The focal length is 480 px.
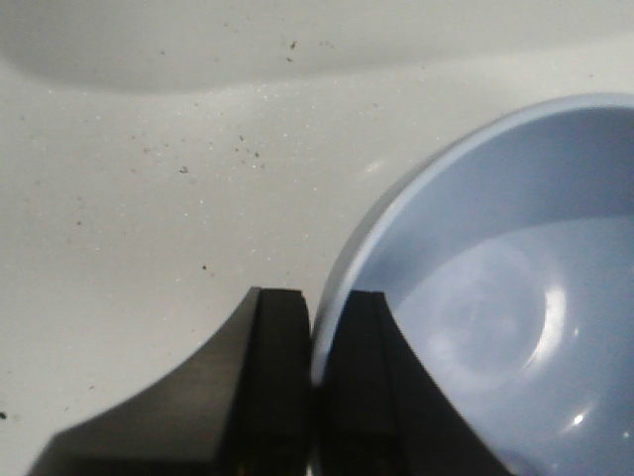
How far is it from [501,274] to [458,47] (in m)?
0.08

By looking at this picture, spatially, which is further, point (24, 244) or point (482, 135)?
point (24, 244)

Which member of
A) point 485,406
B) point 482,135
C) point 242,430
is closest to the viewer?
point 242,430

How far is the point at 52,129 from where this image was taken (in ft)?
0.56

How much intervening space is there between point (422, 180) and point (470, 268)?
3.9cm

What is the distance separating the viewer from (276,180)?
17.2 centimetres

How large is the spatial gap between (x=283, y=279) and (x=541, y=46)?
121 millimetres

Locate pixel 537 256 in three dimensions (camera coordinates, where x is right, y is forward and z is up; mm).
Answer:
(71, 158, -13)

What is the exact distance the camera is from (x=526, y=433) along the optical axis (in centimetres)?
15.7

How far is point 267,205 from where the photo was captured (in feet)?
0.57

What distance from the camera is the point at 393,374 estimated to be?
3.35 inches

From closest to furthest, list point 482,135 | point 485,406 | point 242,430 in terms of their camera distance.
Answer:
point 242,430
point 482,135
point 485,406

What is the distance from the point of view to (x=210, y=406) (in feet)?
0.23

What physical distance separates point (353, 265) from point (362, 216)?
46mm

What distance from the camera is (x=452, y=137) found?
172 millimetres

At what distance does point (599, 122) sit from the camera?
12.6cm

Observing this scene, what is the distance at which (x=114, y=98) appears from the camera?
0.556 feet

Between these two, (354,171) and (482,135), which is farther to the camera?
(354,171)

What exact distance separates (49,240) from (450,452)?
15.6cm

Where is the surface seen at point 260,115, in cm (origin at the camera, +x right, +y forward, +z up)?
(-2.0, 17.1, 3.5)

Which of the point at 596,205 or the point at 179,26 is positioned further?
the point at 179,26

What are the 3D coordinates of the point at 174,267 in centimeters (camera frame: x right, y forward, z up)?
(-5.1, 17.4, -1.8)

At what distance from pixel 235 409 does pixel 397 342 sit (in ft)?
0.12
